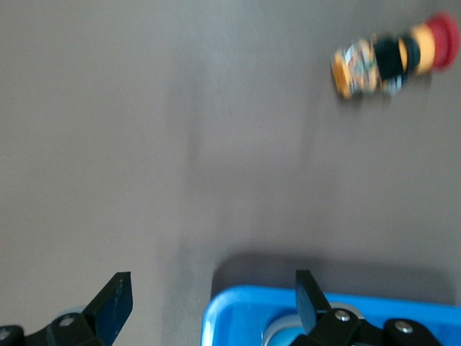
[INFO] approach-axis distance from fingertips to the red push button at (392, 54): 4.5 centimeters.
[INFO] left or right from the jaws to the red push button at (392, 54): Right.
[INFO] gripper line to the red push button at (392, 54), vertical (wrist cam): Up: 13.9 centimeters.
